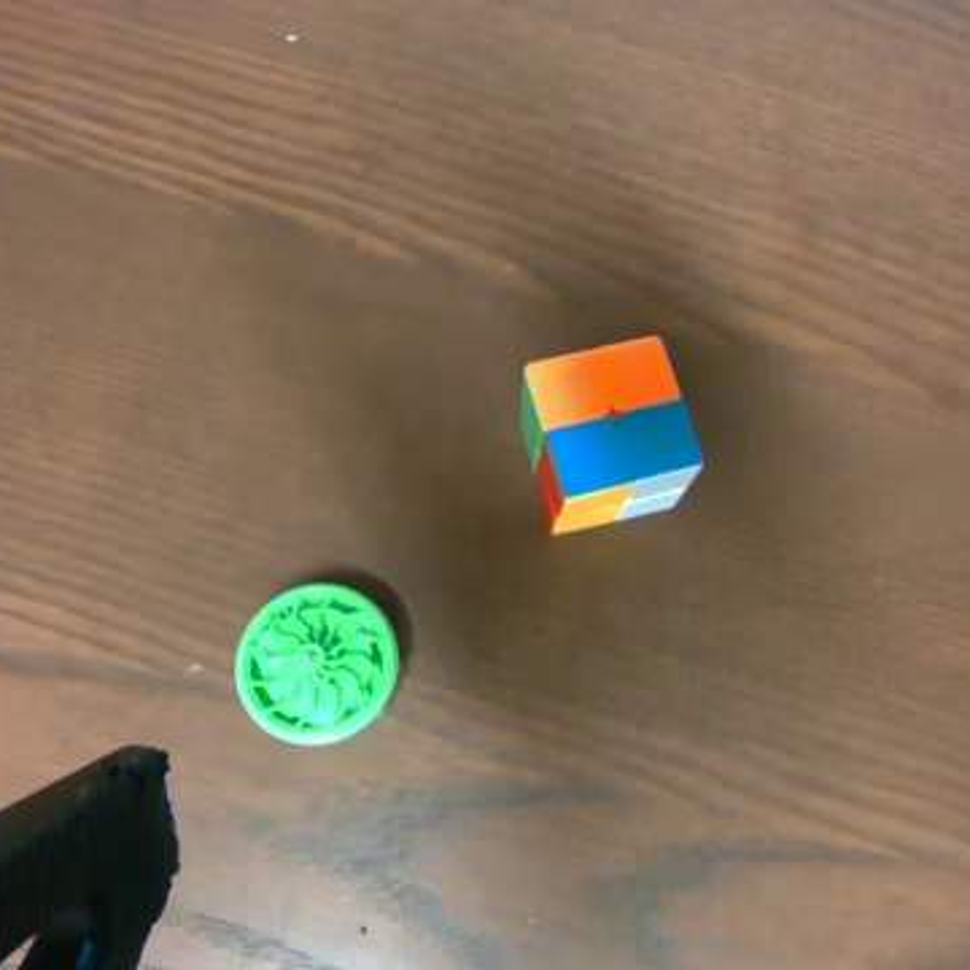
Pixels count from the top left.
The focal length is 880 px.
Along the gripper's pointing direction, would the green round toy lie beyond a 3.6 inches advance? yes
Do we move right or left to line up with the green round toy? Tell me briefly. Relative to the end effector, the green round toy falls on the left.
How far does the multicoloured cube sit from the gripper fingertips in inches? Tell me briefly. From the end effector fingertips to the multicoloured cube it is 7.8 inches.
